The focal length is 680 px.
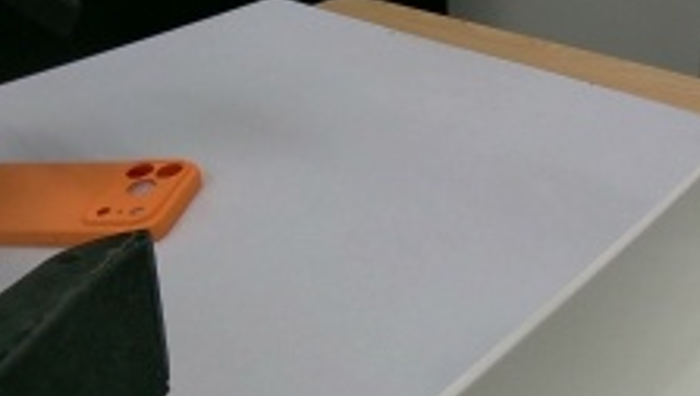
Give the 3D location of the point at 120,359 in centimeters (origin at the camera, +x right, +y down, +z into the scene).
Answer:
(-2.6, 1.9, 8.2)

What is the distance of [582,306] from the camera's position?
0.546 ft

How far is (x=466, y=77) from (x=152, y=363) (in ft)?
1.499

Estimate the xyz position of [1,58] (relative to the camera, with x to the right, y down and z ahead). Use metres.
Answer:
(-0.544, -0.221, 1.150)

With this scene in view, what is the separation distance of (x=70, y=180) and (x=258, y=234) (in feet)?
0.446

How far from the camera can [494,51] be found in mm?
593

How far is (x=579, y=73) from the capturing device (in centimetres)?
53.4

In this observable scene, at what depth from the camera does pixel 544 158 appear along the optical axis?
0.398m

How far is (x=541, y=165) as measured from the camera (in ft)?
1.285

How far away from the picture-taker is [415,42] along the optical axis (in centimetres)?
59.5

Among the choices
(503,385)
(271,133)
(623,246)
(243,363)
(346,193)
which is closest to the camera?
(503,385)

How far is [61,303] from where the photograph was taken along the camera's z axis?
0.236 feet

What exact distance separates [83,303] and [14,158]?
471 mm

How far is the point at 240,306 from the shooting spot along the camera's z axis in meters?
0.326

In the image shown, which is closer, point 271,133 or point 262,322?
point 262,322

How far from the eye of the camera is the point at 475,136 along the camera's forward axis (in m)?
0.433

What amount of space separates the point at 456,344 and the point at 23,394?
23.4cm

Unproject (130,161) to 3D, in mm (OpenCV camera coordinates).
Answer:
(-134, -22, 443)

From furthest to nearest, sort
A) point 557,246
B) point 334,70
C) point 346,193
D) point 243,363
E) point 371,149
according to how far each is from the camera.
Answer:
point 334,70, point 371,149, point 346,193, point 557,246, point 243,363

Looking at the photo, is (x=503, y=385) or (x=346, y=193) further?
(x=346, y=193)

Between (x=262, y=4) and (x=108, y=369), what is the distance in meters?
0.713

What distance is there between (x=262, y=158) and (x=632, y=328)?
29.7cm
